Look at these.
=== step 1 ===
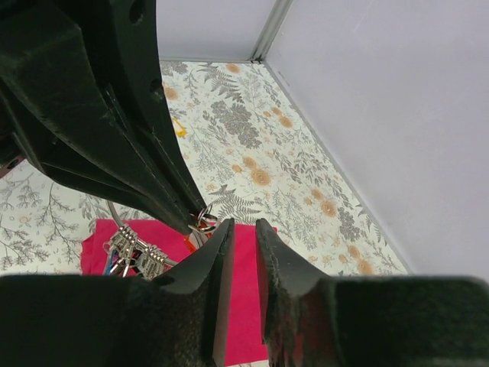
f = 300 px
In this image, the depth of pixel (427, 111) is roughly 59.8 cm.
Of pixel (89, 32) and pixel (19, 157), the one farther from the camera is pixel (19, 157).
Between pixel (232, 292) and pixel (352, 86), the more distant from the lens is pixel (352, 86).
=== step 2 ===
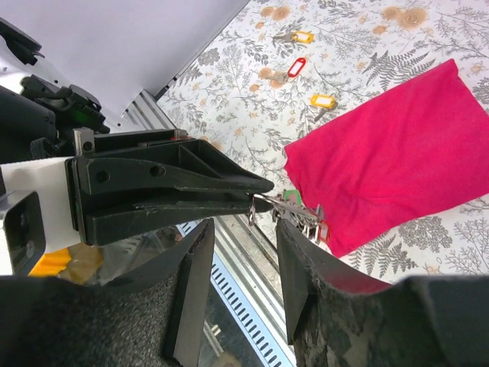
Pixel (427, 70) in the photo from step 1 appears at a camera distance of 58.2 cm.
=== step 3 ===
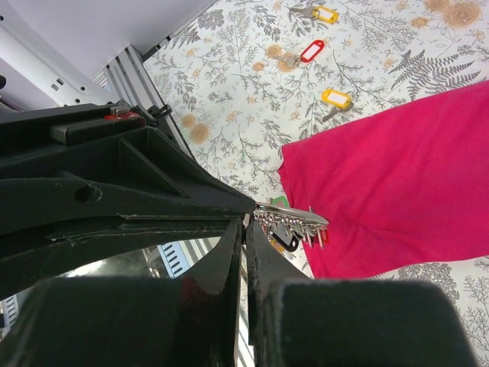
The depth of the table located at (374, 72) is 46.2 cm.
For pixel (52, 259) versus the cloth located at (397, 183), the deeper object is the cloth located at (397, 183).
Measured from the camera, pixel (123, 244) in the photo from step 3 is 13.8 cm away.
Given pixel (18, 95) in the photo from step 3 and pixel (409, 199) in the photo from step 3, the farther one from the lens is pixel (18, 95) in the photo from step 3.
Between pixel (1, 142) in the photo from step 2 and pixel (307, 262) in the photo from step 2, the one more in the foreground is pixel (307, 262) in the photo from step 2.
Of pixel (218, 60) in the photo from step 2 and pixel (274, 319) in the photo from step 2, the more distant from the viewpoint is pixel (218, 60) in the photo from step 2.
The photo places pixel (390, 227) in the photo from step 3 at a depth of 37.8 cm.
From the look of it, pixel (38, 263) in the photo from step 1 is 39.3 cm from the camera.
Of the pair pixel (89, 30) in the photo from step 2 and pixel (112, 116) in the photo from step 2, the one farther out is pixel (89, 30) in the photo from step 2.
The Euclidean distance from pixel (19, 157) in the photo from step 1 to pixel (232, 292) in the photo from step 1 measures 37.7 cm.
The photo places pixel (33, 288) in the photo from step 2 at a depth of 3.4 cm.
